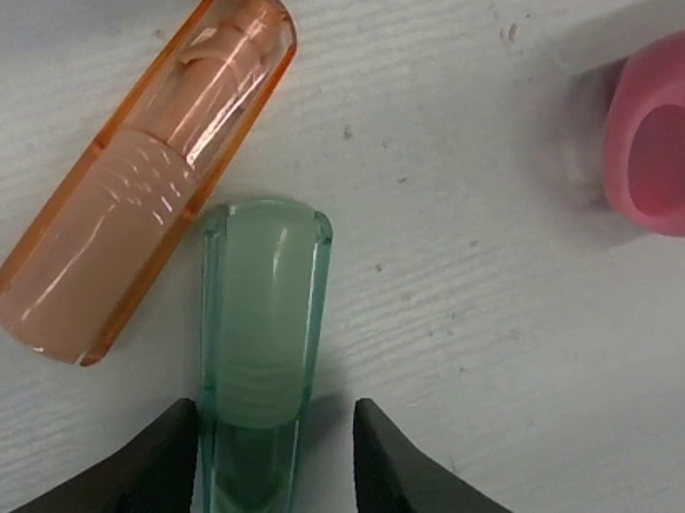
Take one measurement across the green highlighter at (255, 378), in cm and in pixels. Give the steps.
Physical size ≈ 2.5 cm
Endpoints: (202, 375), (312, 383)
Apparent size = √((312 − 202)² + (383 − 375)²) = 110 px
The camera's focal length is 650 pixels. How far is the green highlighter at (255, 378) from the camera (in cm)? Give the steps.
Depth = focal length × physical size / apparent size = 650 × 2.5 / 110 = 14.8 cm
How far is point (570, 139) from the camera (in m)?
0.153
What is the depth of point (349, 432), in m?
0.161
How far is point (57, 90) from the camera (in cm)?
13.2
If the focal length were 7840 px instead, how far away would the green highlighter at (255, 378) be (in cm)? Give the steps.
Depth = focal length × physical size / apparent size = 7840 × 2.5 / 110 = 178.2 cm
